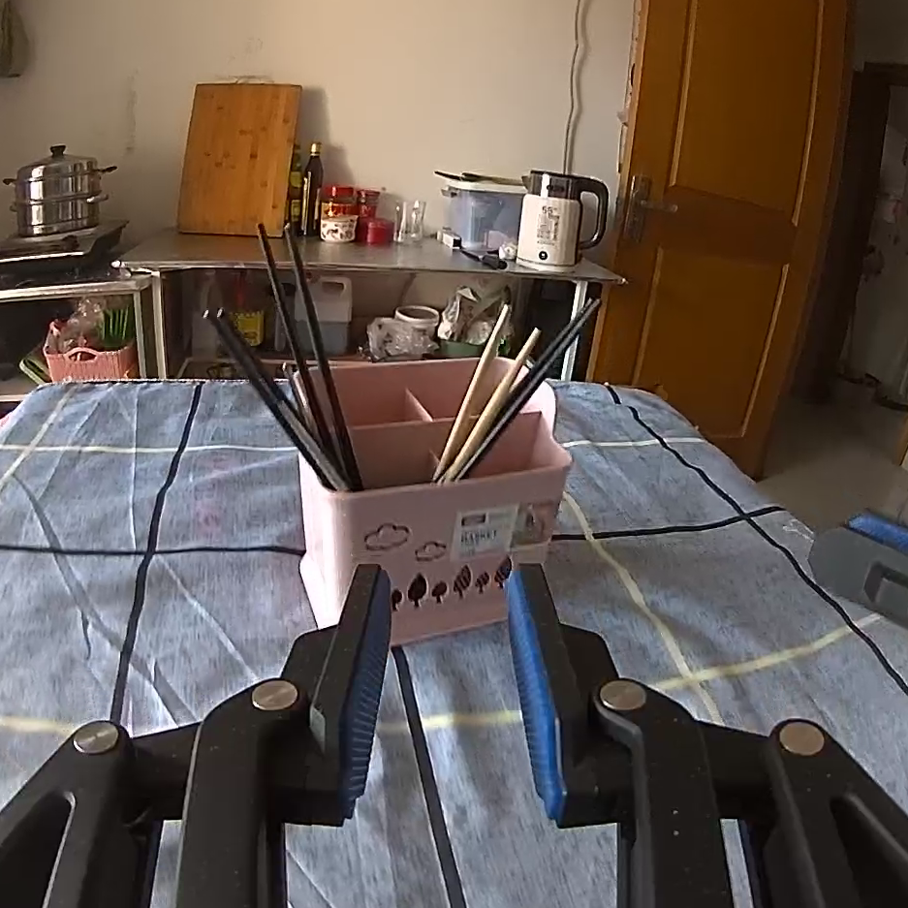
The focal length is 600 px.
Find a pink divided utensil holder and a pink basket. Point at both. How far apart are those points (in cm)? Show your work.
Pink divided utensil holder: at (448, 547), depth ≈ 32.7 cm
Pink basket: at (81, 363), depth ≈ 117.1 cm
Gap in the image plane ≈ 87.5 cm
Depth gap = 117.1 - 32.7 = 84.4 cm
Distance = √(gap in the image plane² + depth gap²) = √(87.5² + 84.4²) = 121.6 cm
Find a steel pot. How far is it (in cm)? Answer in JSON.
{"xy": [60, 193], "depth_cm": 112.0}
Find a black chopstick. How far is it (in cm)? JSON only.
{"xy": [351, 473], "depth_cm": 31.2}
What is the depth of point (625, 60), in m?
1.586
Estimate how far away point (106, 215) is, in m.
1.437
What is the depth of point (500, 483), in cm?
31.8
